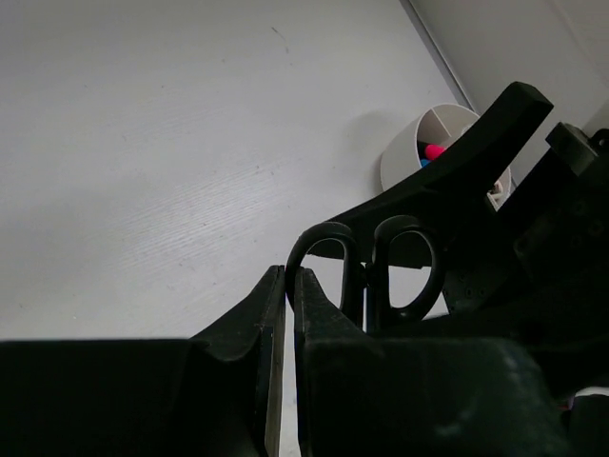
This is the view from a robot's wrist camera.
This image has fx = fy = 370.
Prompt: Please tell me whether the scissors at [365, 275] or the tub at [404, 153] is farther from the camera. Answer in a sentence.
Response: Looking at the scissors at [365, 275] and the tub at [404, 153], the one further back is the tub.

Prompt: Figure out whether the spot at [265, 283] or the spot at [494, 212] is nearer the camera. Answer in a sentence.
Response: For the spot at [494, 212] versus the spot at [265, 283], closer to the camera is the spot at [265, 283].

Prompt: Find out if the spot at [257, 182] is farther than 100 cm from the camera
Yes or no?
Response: no

